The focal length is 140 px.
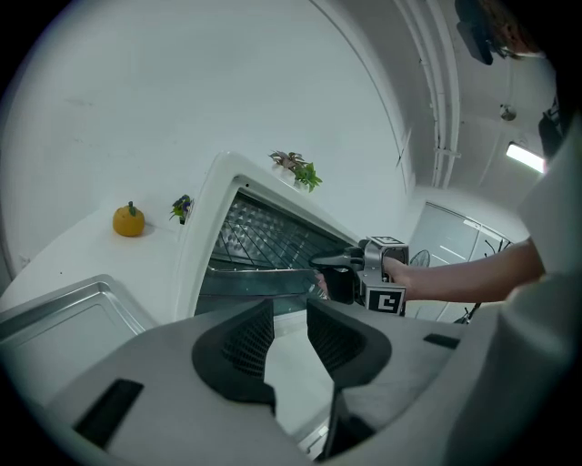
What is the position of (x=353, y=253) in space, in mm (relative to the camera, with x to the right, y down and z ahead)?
(125, 41, 255)

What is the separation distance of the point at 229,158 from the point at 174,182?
1.378ft

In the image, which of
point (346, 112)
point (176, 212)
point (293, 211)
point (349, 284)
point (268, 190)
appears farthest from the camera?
point (346, 112)

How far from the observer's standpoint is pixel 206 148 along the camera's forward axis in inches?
14.58

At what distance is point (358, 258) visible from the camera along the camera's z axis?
24.1 cm

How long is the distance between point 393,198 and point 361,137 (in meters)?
1.086

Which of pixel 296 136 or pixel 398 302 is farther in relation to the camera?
pixel 296 136

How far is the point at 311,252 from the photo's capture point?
428 millimetres

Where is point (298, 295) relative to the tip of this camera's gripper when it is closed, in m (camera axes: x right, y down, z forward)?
(0.019, 0.134, 0.280)

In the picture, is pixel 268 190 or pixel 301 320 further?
pixel 301 320

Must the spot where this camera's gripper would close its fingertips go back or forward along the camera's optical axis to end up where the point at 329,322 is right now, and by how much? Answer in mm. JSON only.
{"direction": "back", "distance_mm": 29}

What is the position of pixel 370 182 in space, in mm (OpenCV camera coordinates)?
(663, -412, 1000)

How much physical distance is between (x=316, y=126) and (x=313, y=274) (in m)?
0.656

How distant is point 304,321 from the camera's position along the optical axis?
0.306 meters

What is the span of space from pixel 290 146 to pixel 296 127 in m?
0.087

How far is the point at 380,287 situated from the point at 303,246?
30.7 cm

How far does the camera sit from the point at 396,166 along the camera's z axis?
1.204 meters

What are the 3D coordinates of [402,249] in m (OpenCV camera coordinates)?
(0.210, 0.032, 0.214)

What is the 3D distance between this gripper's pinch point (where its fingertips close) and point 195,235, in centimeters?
10.7

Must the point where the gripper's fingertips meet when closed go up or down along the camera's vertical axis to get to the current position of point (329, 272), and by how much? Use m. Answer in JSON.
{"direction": "down", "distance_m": 0.027}

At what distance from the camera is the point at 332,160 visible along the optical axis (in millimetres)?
690

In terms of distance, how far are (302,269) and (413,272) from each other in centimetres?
30.7

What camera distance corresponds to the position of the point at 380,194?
1.185 m

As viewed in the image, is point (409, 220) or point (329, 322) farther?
point (409, 220)

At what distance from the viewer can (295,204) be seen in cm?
15.7

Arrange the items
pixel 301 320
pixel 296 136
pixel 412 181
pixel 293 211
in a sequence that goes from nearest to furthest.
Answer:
pixel 293 211 < pixel 301 320 < pixel 296 136 < pixel 412 181

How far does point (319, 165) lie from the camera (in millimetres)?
655
